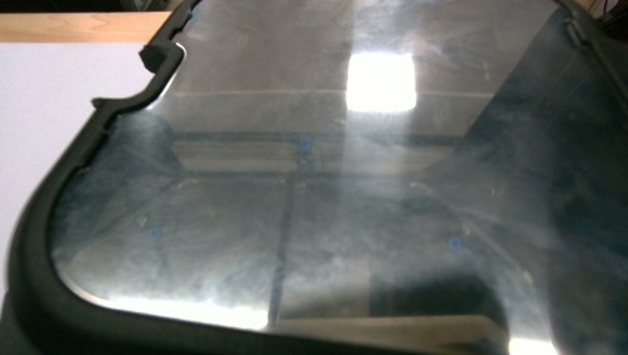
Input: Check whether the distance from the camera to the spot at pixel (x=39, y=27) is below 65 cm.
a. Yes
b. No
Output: a
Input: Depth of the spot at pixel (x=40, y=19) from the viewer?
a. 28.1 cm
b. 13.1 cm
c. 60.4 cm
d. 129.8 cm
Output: a
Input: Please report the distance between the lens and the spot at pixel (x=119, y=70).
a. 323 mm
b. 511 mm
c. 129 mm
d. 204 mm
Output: d
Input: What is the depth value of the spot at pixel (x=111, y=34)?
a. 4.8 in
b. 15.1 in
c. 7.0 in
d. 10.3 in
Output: d
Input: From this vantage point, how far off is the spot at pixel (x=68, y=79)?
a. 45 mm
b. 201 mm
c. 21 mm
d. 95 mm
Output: b
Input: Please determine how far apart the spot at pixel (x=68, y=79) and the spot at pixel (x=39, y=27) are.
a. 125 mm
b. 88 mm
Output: a
